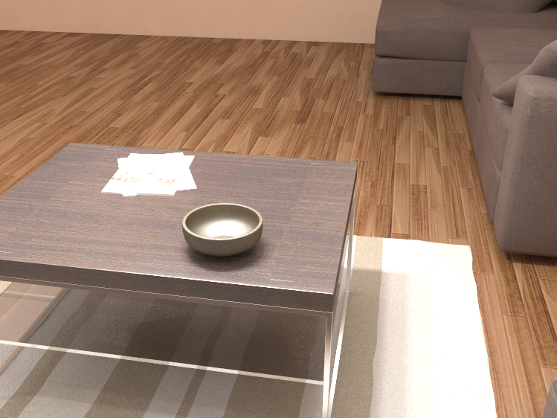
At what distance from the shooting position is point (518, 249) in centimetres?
277

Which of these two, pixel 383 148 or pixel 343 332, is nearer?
pixel 343 332

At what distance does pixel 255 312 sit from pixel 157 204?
1.50 feet

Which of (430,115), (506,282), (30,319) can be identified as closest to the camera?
(30,319)

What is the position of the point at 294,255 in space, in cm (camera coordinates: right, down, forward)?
(4, 13, 179)

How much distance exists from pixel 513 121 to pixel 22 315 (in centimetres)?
199

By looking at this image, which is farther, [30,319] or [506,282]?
[506,282]

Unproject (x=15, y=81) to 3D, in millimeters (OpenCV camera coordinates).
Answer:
(-2147, -1043, 5355)

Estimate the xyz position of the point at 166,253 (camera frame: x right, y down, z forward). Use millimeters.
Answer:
(-306, 121, 1791)

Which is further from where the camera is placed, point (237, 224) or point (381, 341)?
point (381, 341)

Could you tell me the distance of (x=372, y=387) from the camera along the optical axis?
2128 mm

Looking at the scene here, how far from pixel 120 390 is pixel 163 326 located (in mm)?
306

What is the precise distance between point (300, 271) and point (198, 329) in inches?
17.1

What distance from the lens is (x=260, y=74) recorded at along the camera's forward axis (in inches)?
219

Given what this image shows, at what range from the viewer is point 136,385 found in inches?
83.6

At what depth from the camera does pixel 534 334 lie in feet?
7.86

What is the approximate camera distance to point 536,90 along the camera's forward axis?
250 centimetres

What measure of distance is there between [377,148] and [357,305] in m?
1.70

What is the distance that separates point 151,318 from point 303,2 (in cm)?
513

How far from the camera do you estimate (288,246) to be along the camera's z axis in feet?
6.00

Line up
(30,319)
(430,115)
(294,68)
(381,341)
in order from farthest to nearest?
(294,68) > (430,115) > (381,341) > (30,319)

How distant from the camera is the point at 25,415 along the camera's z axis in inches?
78.8

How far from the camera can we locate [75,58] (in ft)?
19.8
